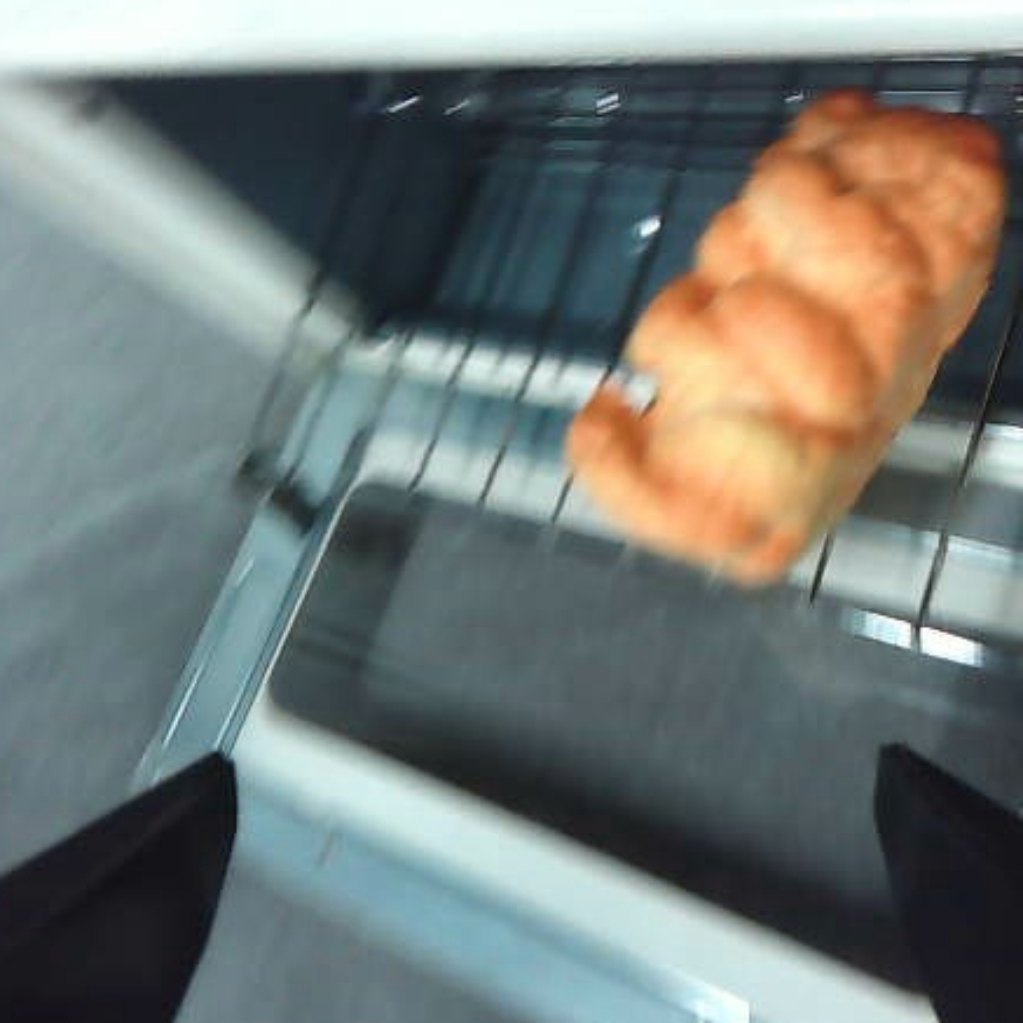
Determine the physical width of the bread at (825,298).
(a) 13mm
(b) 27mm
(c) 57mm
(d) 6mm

(c)

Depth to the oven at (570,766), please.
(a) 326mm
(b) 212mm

(a)

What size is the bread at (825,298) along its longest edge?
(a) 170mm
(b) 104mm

(b)

